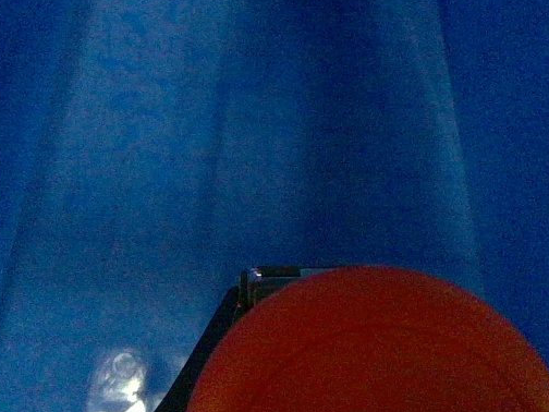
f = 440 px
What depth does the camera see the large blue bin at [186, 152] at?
Maybe 0.288 meters.
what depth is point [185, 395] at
Somewhere near 0.073 meters.
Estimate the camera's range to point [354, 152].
Somewhere near 0.306 meters.
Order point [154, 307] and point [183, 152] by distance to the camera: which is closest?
Point [154, 307], I think.
